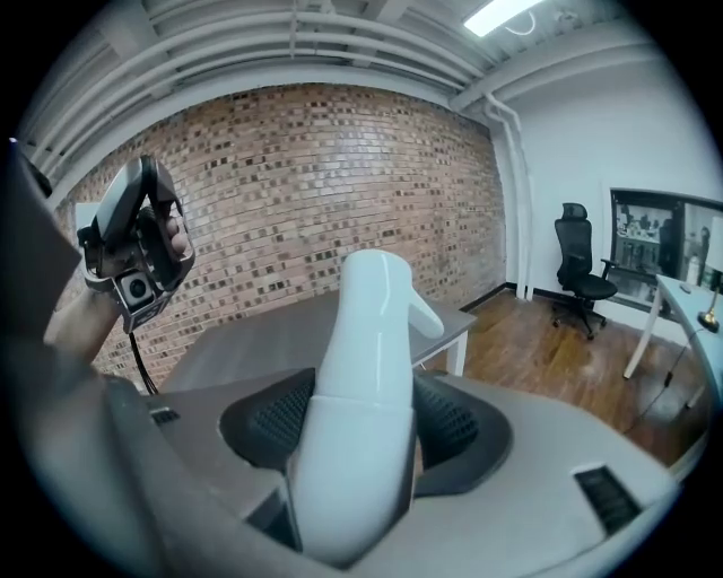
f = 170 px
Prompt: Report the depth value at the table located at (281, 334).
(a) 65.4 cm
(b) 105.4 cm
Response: a

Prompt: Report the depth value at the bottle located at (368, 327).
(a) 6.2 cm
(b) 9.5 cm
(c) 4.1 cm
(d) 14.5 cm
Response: b

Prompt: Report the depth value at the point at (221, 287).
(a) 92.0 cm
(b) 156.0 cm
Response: a

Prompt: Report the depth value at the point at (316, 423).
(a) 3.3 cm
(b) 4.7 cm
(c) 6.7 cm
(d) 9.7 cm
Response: c

